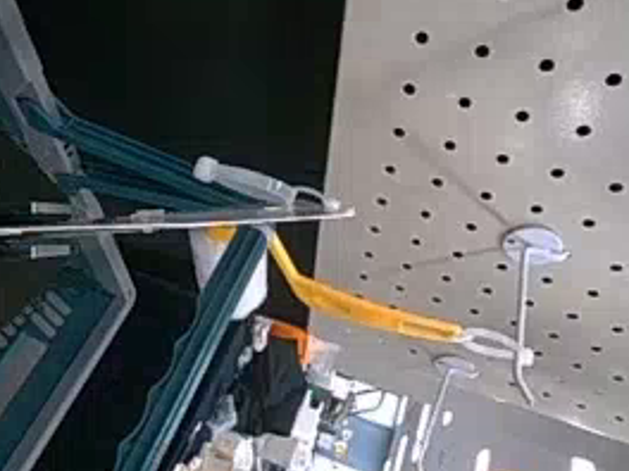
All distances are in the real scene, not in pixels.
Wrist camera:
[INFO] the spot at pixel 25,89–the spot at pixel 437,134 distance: 20.6 centimetres
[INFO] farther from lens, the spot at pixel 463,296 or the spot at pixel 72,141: The spot at pixel 463,296
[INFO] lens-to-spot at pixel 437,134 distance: 28.9 centimetres
